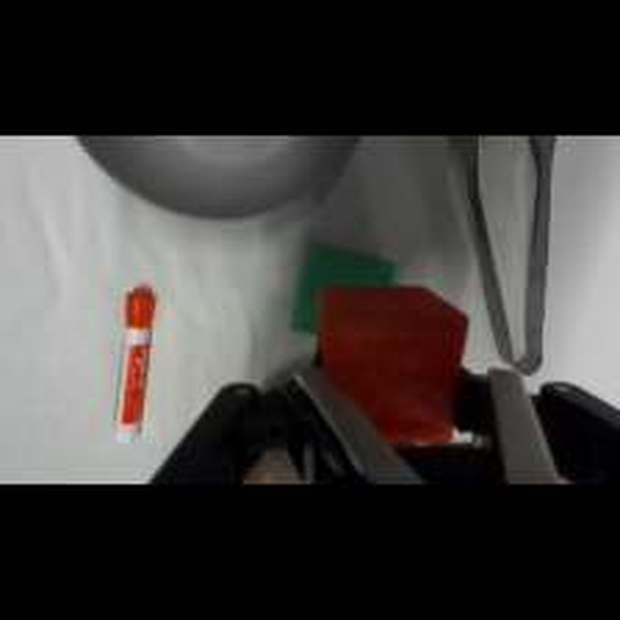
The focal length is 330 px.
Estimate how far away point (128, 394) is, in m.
0.26
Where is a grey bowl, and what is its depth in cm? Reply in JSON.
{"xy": [222, 172], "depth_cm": 23.6}
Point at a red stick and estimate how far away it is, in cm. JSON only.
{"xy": [134, 363], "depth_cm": 25.7}
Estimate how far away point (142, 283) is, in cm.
25.7
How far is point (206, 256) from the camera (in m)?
0.25
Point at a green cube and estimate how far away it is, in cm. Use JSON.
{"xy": [330, 278], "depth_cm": 20.2}
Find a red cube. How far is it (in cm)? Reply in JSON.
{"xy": [391, 361], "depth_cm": 12.3}
